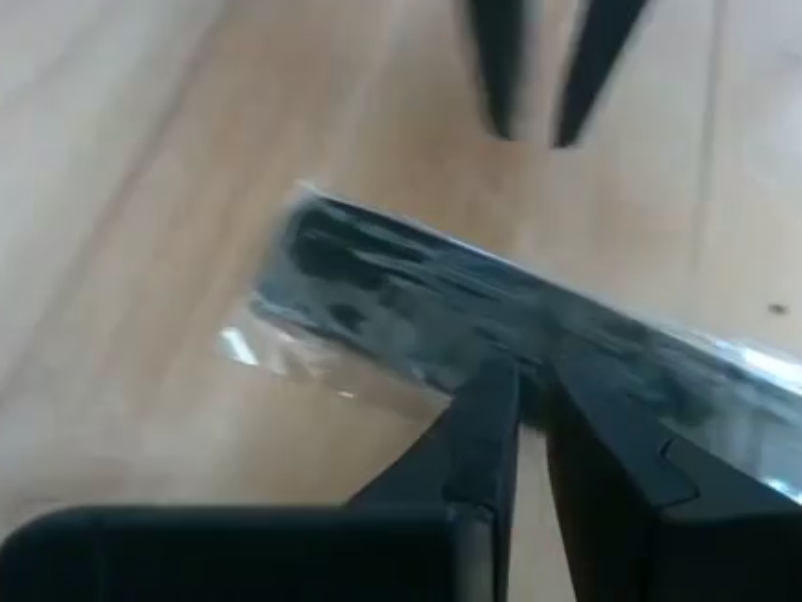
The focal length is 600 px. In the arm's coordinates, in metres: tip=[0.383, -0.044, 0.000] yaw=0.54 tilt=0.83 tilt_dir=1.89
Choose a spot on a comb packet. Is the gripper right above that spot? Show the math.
Comb packet: pixel (440, 352)
Where the gripper would land: (519, 394)
Offset right in the picture ≈ -0.016 m
Offset up in the picture ≈ 0.008 m
Picture right, in the arm's axes = (cos(yaw), sin(yaw)) = (cos(0.54), sin(0.54)) = (0.858, 0.514)
Picture up, in the arm's axes = (-sin(yaw), cos(yaw)) = (-0.514, 0.858)
Move = offset right × picture right + offset up × picture up = -0.016 × (0.858, 0.514) + 0.008 × (-0.514, 0.858) = (-0.018, -0.001) m
New position = tip + move = (0.383, -0.044) + (-0.018, -0.001) = (0.365, -0.045) m
Distance to move = √((-0.018)² + (-0.001)²) = 0.018 m
Lined up (within 0.02 m)? 0.018 < 0.02, so yes
